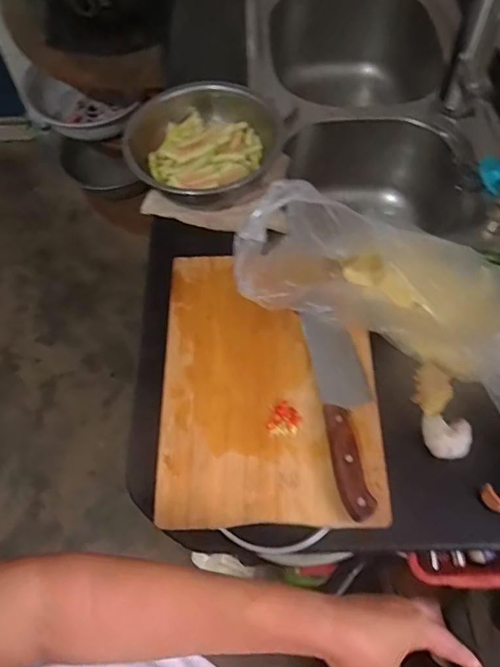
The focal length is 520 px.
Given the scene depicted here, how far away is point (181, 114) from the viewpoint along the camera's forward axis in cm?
80.6

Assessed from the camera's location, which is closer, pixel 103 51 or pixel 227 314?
pixel 227 314

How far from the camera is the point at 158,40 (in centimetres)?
128.4

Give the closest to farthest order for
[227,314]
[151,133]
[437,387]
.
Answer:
[437,387], [227,314], [151,133]

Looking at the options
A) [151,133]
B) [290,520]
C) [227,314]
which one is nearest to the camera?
[290,520]

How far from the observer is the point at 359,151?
2.862 ft

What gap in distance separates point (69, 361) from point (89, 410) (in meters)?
0.167

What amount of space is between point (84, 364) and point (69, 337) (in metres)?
0.102

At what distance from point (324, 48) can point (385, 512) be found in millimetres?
989

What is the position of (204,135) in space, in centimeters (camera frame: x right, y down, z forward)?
(-6.6, -28.9, 76.1)

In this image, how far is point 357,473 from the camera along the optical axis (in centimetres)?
51.8

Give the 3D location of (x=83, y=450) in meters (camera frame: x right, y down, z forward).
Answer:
(-0.476, 0.335, 1.463)

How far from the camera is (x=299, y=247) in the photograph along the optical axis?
0.523 meters

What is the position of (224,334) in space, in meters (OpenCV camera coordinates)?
(-0.032, 0.001, 0.635)

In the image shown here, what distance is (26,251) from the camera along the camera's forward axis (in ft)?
5.919

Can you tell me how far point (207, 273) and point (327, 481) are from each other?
0.306m

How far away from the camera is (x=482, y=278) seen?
21.63 inches

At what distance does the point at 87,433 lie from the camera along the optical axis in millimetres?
1475

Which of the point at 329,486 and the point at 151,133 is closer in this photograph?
the point at 329,486

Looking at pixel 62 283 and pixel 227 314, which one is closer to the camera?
pixel 227 314

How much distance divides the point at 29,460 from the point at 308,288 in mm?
1230

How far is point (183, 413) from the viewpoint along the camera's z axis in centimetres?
57.4

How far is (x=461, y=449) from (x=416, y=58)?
0.946 meters
